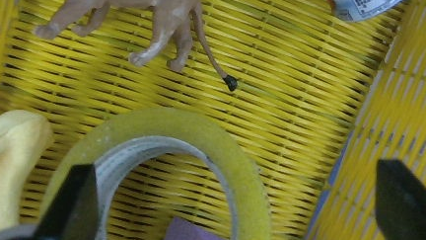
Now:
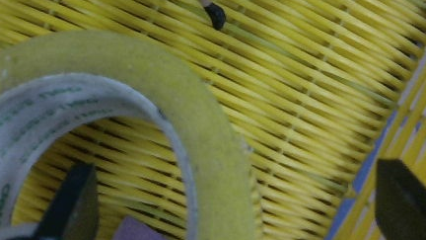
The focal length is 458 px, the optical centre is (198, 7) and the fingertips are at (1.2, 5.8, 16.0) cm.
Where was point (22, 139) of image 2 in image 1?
[112, 175]
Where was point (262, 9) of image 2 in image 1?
[259, 69]
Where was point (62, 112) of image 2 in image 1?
[137, 155]
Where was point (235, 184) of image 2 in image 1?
[257, 198]
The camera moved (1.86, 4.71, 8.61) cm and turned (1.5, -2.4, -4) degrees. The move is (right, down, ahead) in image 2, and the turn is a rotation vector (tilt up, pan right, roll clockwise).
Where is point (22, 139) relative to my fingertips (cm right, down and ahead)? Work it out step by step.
In image 1: (112, 175)
Lens distortion: small
With the camera's turn undone = (112, 175) rotated by (-1.5, 2.4, 4) degrees = (119, 182)
Parallax in x = 119 - 22 = 97 px
Pixels from centre = 119 - 198 = -79 px
Depth = (focal length * move right - pixels from centre * move ahead) / parallax = (458 * 1.86 - (-79) * 8.61) / 97 = (851.88 - (-680.19)) / 97 = 1532.07 / 97 = 15.8 cm
Right of the camera = (x - centre x) * depth / focal length = (22 - 198) * 15.8 / 458 = -6.1 cm
Down from the camera = (y - centre y) * depth / focal length = (139 - 7) * 15.8 / 458 = 4.6 cm
Offset = (right, down, depth) - fingertips = (-6.1, 4.6, 15.8) - (1.2, 5.8, 16.0) = (-7.3, -1.2, -0.2) cm
Between the fingers? no
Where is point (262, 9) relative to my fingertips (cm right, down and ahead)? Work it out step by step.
In image 1: (259, 69)
Lens distortion: small
With the camera's turn undone = (259, 69) rotated by (-1.5, 2.4, 4) degrees = (274, 87)
Parallax in y = 87 - 9 = 78 px
Pixels from centre = 87 - 7 = 80 px
Depth = (focal length * move down - pixels from centre * move ahead) / parallax = (458 * 4.71 - 80 * 8.61) / 78 = (2157.18 - 688.8) / 78 = 1468.38 / 78 = 18.8 cm
Right of the camera = (x - centre x) * depth / focal length = (262 - 198) * 18.8 / 458 = 2.6 cm
Down from the camera = (y - centre y) * depth / focal length = (9 - 7) * 18.8 / 458 = 0.1 cm
Offset = (right, down, depth) - fingertips = (2.6, 0.1, 18.8) - (1.2, 5.8, 16.0) = (1.4, -5.7, 2.8) cm
Between the fingers? no
